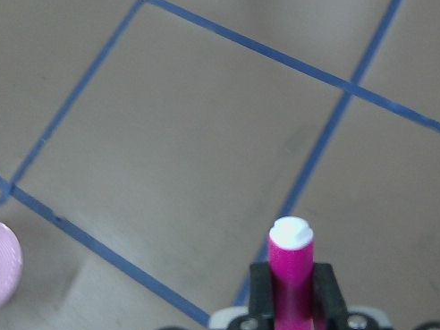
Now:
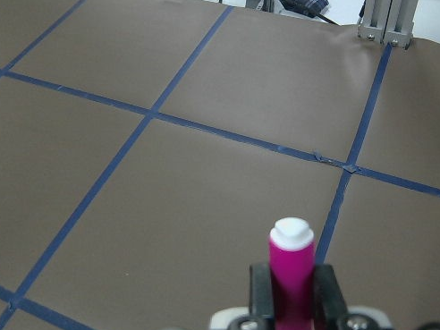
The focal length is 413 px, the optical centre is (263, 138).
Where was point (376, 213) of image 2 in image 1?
[146, 42]
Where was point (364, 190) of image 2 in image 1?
[145, 20]
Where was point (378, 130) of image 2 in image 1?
out of view
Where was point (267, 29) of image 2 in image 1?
out of view
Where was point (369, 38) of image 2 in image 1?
out of view
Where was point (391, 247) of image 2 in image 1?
[146, 73]
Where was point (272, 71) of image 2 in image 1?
out of view
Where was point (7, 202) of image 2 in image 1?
out of view
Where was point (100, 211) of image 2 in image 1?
out of view
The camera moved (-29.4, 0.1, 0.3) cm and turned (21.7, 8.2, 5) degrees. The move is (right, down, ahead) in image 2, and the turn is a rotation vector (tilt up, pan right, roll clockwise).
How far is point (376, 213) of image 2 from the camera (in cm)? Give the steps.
In image 1: (146, 42)
Lens distortion: small
Corrected for the turn = (146, 42) rotated by (-21.7, -8.2, -5) degrees = (79, 214)
Parallax in x = 79 - 376 = -297 px
Pixels from centre = 79 - 263 = -184 px
Depth = (focal length × move right - pixels from centre × move ahead) / parallax = (413 × (-29.4) - (-184) × 0.3) / (-297) = (-12142.2 - (-55.2)) / (-297) = -12087 / (-297) = 40.7 cm
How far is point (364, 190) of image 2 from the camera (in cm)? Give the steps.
In image 1: (145, 20)
Lens distortion: small
Corrected for the turn = (145, 20) rotated by (-21.7, -8.2, -5) degrees = (79, 191)
Parallax in x = 79 - 364 = -285 px
Pixels from centre = 79 - 263 = -184 px
Depth = (focal length × move right - pixels from centre × move ahead) / parallax = (413 × (-29.4) - (-184) × 0.3) / (-285) = (-12142.2 - (-55.2)) / (-285) = -12087 / (-285) = 42.4 cm
